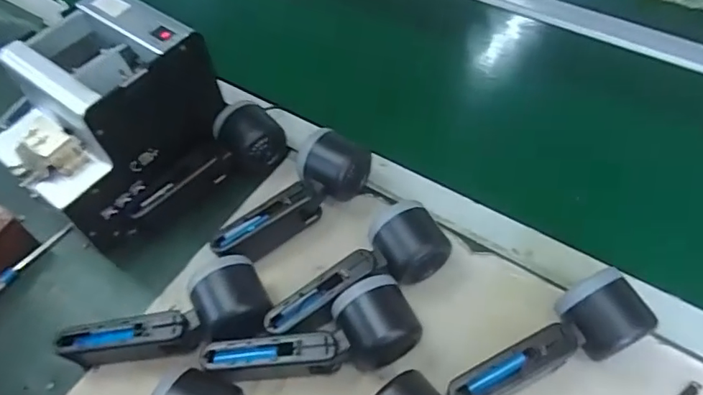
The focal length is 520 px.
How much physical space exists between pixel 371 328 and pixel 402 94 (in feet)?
1.675

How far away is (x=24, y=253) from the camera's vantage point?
0.495 metres

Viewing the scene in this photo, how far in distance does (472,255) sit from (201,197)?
27.3 cm

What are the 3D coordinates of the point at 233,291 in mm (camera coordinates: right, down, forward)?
(-94, 75, 415)

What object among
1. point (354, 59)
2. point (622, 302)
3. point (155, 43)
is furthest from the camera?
point (354, 59)

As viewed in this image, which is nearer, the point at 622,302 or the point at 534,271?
the point at 622,302

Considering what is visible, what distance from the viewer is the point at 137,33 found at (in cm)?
44.8

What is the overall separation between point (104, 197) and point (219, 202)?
0.108 m

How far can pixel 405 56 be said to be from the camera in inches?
31.56

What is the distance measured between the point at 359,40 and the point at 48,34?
17.50 inches

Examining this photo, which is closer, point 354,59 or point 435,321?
point 435,321

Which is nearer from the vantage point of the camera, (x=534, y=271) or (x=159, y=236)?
(x=534, y=271)

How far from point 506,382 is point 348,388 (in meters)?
0.122

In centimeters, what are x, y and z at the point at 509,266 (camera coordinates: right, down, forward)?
(14.0, 6.0, 45.9)

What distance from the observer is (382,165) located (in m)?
0.538

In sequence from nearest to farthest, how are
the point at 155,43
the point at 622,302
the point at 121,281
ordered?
the point at 622,302 → the point at 155,43 → the point at 121,281

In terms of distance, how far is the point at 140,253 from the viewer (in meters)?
0.508

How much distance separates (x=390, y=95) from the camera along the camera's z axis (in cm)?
82.6

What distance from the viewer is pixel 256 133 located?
511 mm

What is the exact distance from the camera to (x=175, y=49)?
1.450 ft

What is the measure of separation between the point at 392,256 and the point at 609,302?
166 mm

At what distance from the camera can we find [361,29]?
791 mm

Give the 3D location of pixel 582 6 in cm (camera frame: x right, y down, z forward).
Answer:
(31.9, -26.3, 71.9)
